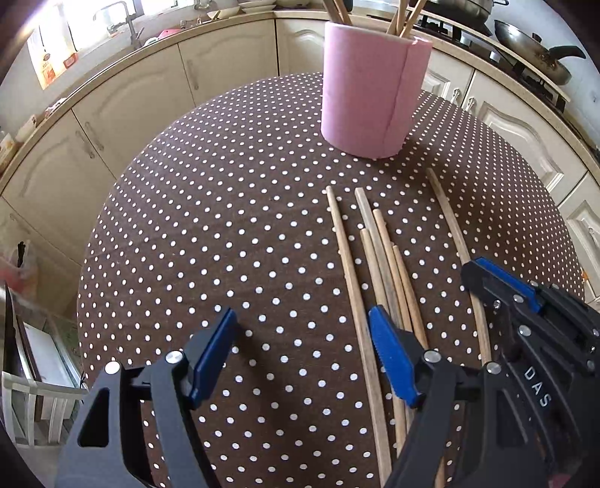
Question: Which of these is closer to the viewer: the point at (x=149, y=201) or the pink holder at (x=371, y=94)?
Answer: the pink holder at (x=371, y=94)

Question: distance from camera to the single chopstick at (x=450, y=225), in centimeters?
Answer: Its depth is about 16.0 centimeters.

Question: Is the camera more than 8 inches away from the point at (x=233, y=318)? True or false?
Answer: False.

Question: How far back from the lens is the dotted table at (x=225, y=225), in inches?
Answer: It's roughly 6.4 inches from the lens.

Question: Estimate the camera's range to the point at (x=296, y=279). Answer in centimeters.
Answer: Depth: 14.4 centimeters.

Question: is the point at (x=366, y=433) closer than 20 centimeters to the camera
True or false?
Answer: True.

